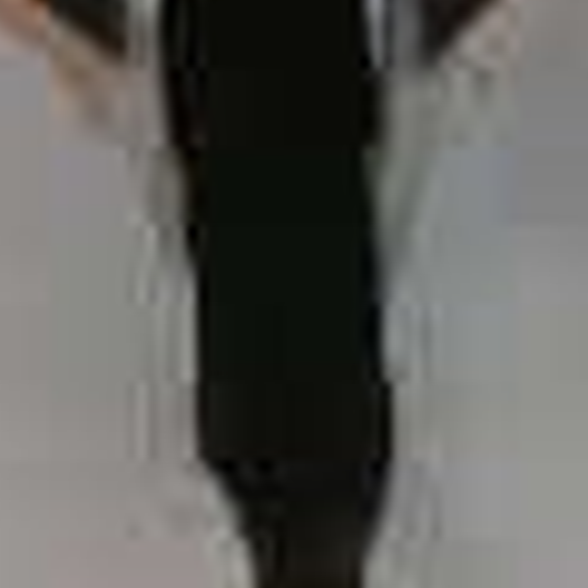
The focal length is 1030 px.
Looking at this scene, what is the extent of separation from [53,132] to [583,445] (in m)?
0.140

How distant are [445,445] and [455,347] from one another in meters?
0.024

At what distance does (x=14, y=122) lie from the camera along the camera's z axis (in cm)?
22.0

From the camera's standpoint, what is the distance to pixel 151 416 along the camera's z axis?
24.0 centimetres

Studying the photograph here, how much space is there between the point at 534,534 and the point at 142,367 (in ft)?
0.333

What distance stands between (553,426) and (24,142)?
5.33 inches

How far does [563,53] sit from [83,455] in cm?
14.0

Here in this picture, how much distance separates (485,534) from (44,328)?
0.374 ft

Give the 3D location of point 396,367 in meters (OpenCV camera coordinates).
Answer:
(0.023, 0.017, 0.235)

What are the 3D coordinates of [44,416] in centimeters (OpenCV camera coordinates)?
(-5.7, 2.8, 24.0)

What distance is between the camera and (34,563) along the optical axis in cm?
25.1

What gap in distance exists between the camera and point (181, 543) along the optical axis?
0.821 ft

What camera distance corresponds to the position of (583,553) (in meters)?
0.253

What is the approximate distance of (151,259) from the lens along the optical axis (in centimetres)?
22.7

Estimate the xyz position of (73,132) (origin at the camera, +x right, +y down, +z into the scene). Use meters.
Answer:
(-0.047, -0.035, 0.220)

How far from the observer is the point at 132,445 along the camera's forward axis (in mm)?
242

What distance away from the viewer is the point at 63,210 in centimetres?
22.5

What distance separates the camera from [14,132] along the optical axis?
8.68 inches
